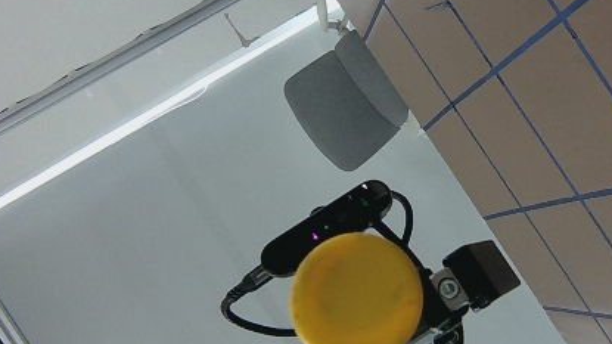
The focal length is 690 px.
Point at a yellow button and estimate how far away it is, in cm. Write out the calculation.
Pixel: (356, 288)
Opposite edges: (291, 301), (422, 301)
Span in the image = 422 − 291 = 131 px
True span ≈ 4.4 cm
Distance = focal length × true span ÷ span in the image = 690 × 4.4 ÷ 131 = 23.2 cm
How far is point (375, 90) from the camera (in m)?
2.286
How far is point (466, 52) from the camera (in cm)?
111.6
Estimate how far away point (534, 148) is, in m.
1.113
